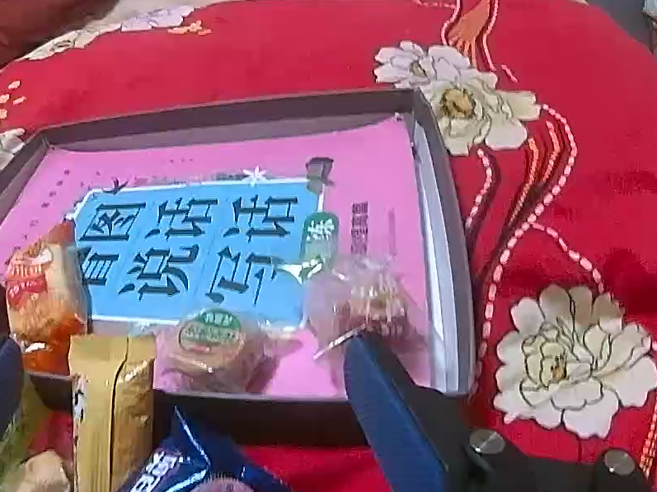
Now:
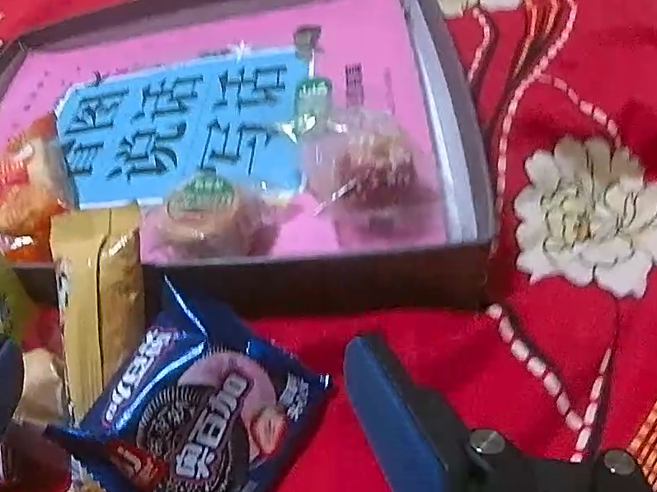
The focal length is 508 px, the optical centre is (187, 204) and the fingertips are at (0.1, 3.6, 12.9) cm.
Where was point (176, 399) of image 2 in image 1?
out of view
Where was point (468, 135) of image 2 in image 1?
[461, 285]
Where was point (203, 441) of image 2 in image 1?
out of view
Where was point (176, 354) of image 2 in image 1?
[181, 477]
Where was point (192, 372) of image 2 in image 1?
out of view
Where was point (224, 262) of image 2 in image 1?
[229, 397]
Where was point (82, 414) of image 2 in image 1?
out of view
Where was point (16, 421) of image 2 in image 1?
out of view
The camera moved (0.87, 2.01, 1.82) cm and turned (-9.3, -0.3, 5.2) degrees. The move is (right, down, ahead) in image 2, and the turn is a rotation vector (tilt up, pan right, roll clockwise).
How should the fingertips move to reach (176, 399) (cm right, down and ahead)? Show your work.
Same point in image 1: out of view, so can't triangulate
Depth by eye: about 13.3 cm
Right of the camera: about -0.3 cm
Down from the camera: about 5.4 cm
From the fingertips = (right, down, depth) - fingertips = (-0.3, 5.4, 13.3) - (0.1, 3.6, 12.9) = (-0.4, 1.8, 0.4) cm
Would the fingertips close on that exact spot? maybe
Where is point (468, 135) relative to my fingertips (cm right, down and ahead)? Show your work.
Same point in image 1: (461, 285)
Lens distortion: too large to triangulate
Depth by eye: about 16.9 cm
Right of the camera: about 10.6 cm
Down from the camera: about -2.6 cm
From the fingertips = (right, down, depth) - fingertips = (10.6, -2.6, 16.9) - (0.1, 3.6, 12.9) = (10.5, -6.2, 4.0) cm
Would the fingertips close on that exact spot? no
